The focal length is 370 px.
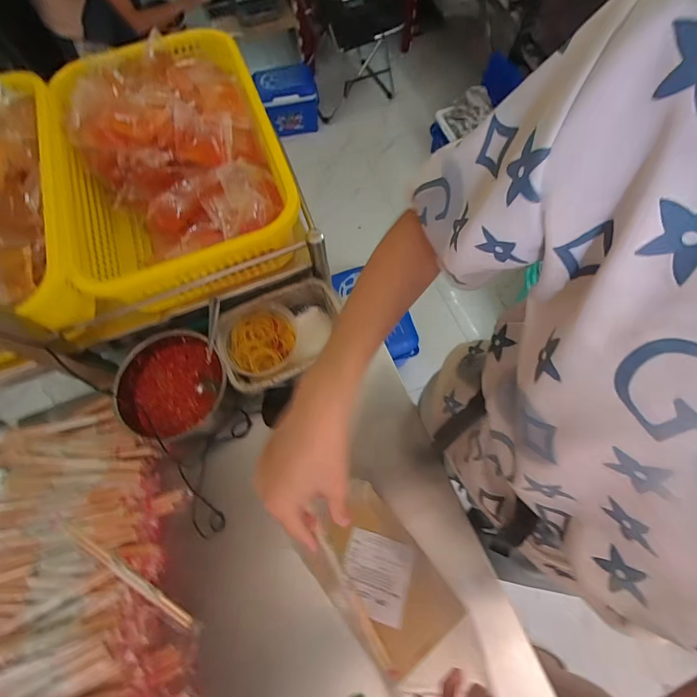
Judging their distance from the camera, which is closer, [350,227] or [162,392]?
[162,392]

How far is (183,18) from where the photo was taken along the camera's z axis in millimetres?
1752

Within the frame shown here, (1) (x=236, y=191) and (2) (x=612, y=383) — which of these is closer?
(2) (x=612, y=383)

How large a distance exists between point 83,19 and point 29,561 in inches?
82.83

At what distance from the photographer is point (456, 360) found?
18.54 inches

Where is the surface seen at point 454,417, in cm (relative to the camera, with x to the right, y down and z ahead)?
(12.2, 7.9, 43.3)

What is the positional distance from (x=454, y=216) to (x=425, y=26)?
227.9 cm

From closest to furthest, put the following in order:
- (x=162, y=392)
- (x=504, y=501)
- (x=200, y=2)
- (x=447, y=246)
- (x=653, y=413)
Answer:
(x=653, y=413)
(x=447, y=246)
(x=504, y=501)
(x=162, y=392)
(x=200, y=2)

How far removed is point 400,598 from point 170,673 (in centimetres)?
30.0

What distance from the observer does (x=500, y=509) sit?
378 mm

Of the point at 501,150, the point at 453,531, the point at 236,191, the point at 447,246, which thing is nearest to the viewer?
the point at 501,150

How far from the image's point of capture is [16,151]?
54.6cm

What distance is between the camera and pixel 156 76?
60.1 cm

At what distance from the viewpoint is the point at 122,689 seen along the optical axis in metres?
0.415

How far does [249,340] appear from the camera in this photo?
1.827 feet

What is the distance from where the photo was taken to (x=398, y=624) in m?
0.418

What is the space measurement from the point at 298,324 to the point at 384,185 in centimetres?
155.9

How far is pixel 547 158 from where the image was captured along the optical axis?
0.161 m

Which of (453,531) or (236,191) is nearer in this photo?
(236,191)

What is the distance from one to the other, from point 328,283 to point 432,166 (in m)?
1.656

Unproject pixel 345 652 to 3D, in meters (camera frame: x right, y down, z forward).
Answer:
(-0.005, 0.444, 0.548)

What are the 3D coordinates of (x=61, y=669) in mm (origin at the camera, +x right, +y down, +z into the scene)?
(-317, 355, 415)

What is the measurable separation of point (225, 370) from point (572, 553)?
17.15 inches
